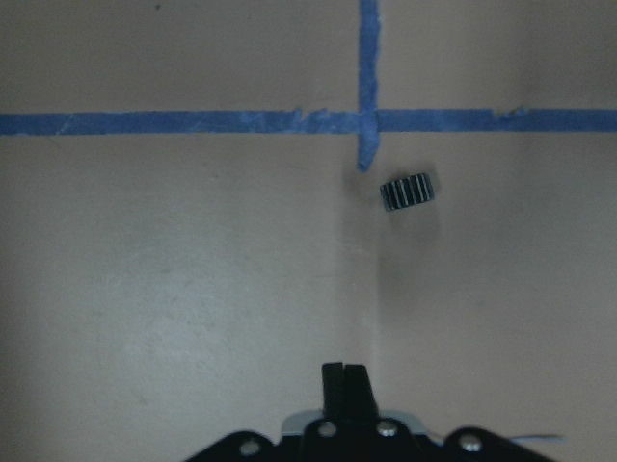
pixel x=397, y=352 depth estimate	21.6 centimetres
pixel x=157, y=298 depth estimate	21.8 centimetres
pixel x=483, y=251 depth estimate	20.8 centimetres
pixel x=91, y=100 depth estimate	20.5 centimetres
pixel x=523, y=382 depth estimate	21.6 centimetres
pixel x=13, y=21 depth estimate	20.1 centimetres
